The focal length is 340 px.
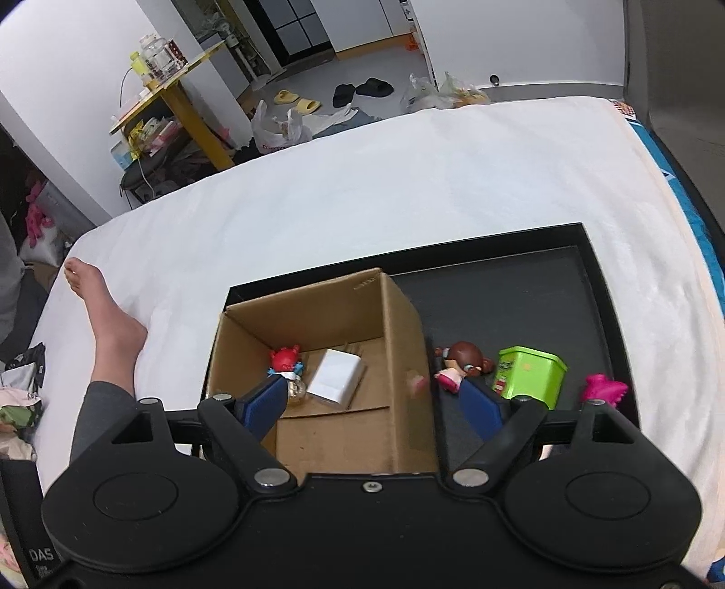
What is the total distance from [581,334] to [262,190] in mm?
526

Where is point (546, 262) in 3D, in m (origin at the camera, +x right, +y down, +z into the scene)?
(0.164, -0.037, 0.292)

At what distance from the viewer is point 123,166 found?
1261mm

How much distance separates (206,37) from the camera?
1.76m

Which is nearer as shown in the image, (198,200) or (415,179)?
(415,179)

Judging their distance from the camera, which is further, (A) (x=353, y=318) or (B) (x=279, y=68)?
(B) (x=279, y=68)

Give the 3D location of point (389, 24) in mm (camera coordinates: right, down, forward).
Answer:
(110, -1906, 1761)

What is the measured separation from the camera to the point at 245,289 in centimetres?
38.1

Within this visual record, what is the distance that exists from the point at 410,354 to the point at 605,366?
0.550 ft

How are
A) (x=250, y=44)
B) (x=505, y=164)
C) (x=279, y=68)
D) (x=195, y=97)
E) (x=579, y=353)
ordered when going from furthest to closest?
(x=279, y=68)
(x=250, y=44)
(x=195, y=97)
(x=505, y=164)
(x=579, y=353)

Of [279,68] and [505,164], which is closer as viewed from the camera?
[505,164]

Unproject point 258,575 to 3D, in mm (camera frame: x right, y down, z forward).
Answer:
(-16, 38, 34)

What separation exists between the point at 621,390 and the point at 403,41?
8.237 feet

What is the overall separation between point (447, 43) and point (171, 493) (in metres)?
1.46

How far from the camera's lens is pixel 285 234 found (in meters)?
0.46

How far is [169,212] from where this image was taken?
677 mm

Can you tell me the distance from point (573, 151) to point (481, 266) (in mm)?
230

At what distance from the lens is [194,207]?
63.1cm

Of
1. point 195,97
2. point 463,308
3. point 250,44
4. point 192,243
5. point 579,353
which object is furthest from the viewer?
point 250,44

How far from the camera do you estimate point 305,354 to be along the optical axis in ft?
1.05

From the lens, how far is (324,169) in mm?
511

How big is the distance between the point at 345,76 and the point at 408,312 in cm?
212.2

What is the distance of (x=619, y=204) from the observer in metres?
0.29
